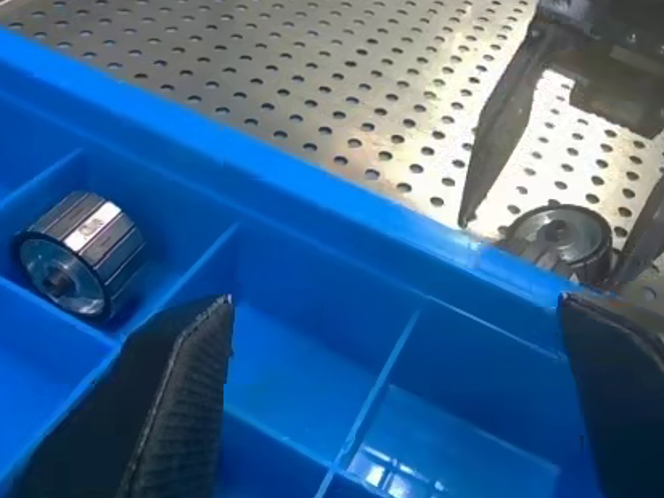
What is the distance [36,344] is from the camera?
0.513ft

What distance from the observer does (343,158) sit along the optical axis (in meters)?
0.278

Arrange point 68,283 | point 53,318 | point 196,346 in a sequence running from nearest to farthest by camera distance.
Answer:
point 196,346, point 53,318, point 68,283

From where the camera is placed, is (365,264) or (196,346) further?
(365,264)

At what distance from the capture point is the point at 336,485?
0.433 ft

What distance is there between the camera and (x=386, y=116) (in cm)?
30.5

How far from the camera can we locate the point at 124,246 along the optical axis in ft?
0.546

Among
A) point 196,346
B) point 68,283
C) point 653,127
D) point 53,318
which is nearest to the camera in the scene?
point 196,346

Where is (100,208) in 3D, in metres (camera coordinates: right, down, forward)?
(-0.061, -0.011, 0.166)

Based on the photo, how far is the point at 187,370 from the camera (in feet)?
0.257

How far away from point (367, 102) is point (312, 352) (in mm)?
168

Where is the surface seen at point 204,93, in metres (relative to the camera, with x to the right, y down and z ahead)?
(-0.059, -0.072, 0.293)

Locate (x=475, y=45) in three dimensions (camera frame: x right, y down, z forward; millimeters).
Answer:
(86, -121, 374)

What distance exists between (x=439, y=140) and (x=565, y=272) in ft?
0.380

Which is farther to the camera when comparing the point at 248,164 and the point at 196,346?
the point at 248,164

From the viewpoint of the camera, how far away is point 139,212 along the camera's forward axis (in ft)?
0.600

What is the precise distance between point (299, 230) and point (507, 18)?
1.036 ft

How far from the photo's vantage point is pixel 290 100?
29.9 cm

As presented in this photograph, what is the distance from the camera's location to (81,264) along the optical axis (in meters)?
0.163

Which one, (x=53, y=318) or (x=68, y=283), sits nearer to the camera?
(x=53, y=318)

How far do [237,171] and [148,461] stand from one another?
0.342ft

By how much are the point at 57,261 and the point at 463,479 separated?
12.3 cm

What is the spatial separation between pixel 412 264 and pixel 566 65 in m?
0.107
